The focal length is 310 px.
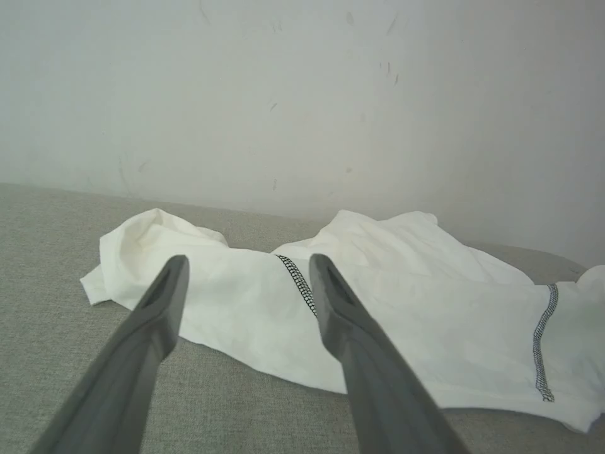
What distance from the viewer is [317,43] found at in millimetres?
445

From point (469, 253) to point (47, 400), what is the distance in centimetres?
41.5

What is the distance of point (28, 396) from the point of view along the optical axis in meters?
0.147

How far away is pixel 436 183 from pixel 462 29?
0.253 m

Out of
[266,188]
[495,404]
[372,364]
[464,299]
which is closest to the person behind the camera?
[372,364]

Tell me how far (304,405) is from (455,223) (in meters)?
0.586

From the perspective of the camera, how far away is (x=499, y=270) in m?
0.390

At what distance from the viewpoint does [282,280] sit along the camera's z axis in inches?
9.31

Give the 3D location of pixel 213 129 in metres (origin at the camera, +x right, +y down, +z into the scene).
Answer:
(-0.142, -0.156, 0.482)

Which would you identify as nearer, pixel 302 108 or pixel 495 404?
pixel 495 404

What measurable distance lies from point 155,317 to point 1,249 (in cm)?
26.8

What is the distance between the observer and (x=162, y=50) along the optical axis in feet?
1.341

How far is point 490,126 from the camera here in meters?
0.568

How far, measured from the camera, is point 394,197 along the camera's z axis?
613 mm

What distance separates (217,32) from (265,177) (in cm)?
23.2

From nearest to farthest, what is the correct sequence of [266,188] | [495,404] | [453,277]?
[495,404] → [453,277] → [266,188]

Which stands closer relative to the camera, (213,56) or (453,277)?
(453,277)

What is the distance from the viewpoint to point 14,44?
36.1 cm

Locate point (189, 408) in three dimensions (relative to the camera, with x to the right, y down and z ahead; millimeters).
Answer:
(-63, 102, 169)

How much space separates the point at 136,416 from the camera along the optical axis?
59mm

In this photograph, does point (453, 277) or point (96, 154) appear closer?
point (453, 277)

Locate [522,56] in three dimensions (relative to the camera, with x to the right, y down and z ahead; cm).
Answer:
(34.3, -26.7, 51.1)
